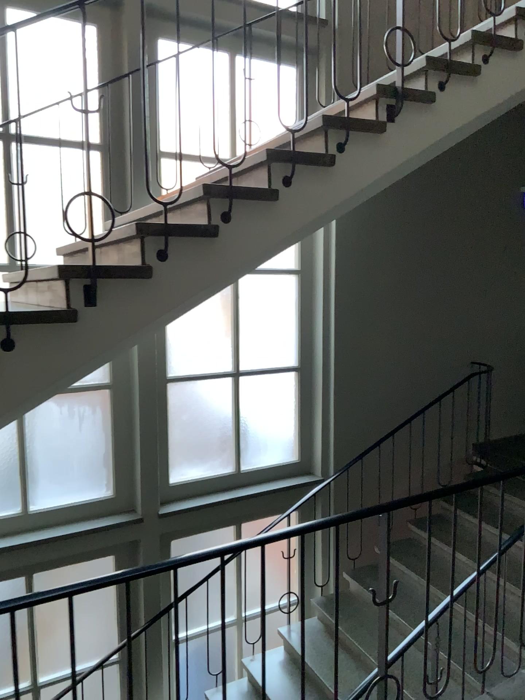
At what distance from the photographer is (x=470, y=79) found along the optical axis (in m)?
3.03

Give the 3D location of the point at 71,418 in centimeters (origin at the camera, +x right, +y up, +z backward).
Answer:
(-136, -54, -417)

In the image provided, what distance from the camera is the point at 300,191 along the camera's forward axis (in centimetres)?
262

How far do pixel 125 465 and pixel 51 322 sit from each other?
2.40 meters

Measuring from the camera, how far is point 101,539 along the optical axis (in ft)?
13.8

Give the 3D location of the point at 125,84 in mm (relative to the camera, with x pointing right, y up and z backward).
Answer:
(-936, 1778, -4020)

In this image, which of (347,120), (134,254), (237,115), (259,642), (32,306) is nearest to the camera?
(259,642)

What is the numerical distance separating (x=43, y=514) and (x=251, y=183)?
9.44 feet

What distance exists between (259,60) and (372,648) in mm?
4487

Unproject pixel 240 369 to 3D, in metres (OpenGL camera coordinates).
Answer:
(-0.17, -0.22, -4.85)

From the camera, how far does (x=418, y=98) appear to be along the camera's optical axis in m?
2.90

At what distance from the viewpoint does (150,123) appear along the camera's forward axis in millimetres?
4102

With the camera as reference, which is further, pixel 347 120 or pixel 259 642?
pixel 347 120

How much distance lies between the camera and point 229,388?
15.8 ft

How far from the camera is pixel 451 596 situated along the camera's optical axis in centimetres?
230

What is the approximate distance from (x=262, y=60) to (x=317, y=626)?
174 inches

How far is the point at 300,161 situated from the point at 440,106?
2.95ft

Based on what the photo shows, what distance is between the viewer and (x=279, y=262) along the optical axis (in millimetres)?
4949

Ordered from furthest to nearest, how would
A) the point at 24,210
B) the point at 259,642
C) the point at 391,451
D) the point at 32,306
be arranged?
the point at 391,451, the point at 24,210, the point at 32,306, the point at 259,642

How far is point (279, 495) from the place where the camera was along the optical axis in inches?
193

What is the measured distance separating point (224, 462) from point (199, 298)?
8.80 ft

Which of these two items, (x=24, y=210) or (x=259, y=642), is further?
(x=24, y=210)
